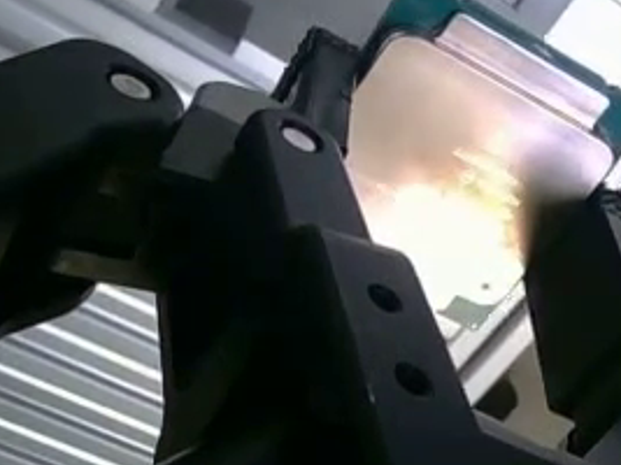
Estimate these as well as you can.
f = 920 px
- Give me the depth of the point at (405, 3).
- Close to 12.9 centimetres.
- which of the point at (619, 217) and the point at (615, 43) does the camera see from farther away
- I think the point at (615, 43).
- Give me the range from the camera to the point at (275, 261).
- Estimated at 9.2 centimetres.
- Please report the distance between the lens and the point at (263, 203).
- That's 9.8 centimetres.
